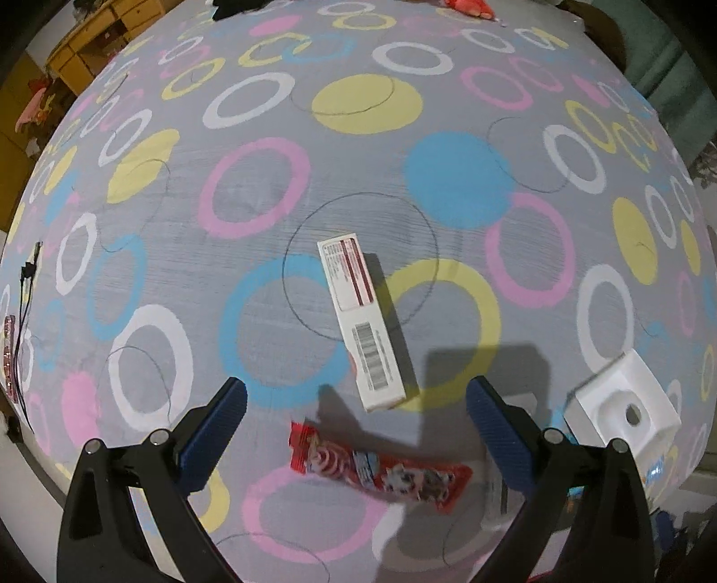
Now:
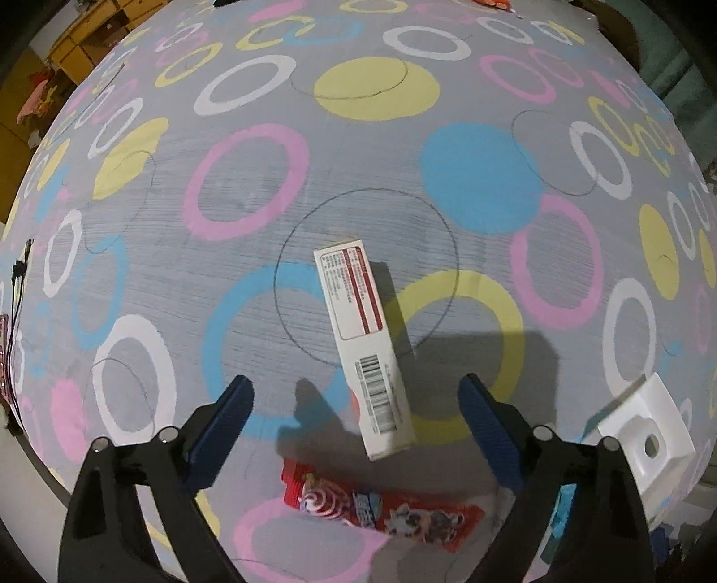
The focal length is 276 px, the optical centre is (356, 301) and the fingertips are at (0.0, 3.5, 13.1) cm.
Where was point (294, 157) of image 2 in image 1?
[296, 166]
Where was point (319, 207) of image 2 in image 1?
[320, 209]
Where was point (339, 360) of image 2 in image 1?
[340, 334]
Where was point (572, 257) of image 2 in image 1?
[544, 246]
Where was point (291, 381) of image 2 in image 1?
[298, 355]
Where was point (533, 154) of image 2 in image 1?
[507, 157]
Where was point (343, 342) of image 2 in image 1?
[342, 313]
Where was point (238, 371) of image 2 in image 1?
[250, 350]
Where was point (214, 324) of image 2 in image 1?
[229, 309]
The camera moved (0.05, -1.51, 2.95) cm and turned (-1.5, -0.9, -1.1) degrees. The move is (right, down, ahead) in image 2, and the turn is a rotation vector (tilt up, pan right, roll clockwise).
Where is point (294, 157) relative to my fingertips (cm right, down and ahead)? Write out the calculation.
In image 1: (296, 166)
Lens distortion: too large to triangulate
Depth by eye ≈ 17.1 cm
Right of the camera ≈ -4.3 cm
Down from the camera ≈ -10.1 cm
From the fingertips = (right, down, depth) - fingertips = (-4.3, -10.1, 17.1) - (0.0, 3.5, 13.1) = (-4.3, -13.6, 4.0) cm
Would closing now pinch that exact spot? no
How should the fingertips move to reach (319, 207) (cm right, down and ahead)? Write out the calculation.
In image 1: (320, 209)
Lens distortion: small
Without the rotation = (320, 209) rotated by (1.5, 0.9, 1.1) degrees = (326, 200)
Shift in x = 326 - 319 = 7 px, too small to triangulate
Depth by eye ≈ 16.4 cm
Right of the camera ≈ -2.3 cm
Down from the camera ≈ -5.8 cm
From the fingertips = (right, down, depth) - fingertips = (-2.3, -5.8, 16.4) - (0.0, 3.5, 13.1) = (-2.3, -9.3, 3.3) cm
Would closing now pinch that exact spot? no
